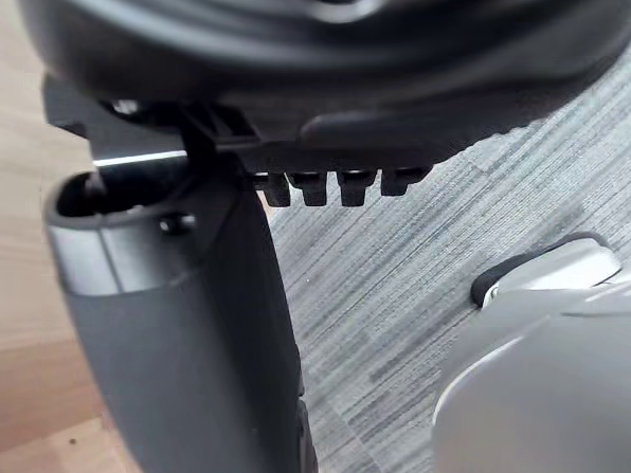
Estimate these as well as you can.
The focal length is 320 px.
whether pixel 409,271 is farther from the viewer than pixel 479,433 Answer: yes
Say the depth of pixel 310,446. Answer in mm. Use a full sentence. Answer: The distance between the lens and pixel 310,446 is 96mm.
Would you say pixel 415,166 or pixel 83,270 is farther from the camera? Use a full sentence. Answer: Of pixel 415,166 and pixel 83,270, the more remote from the camera is pixel 415,166.
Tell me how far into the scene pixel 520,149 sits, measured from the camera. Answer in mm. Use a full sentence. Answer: The estimated depth of pixel 520,149 from the camera is 510mm.
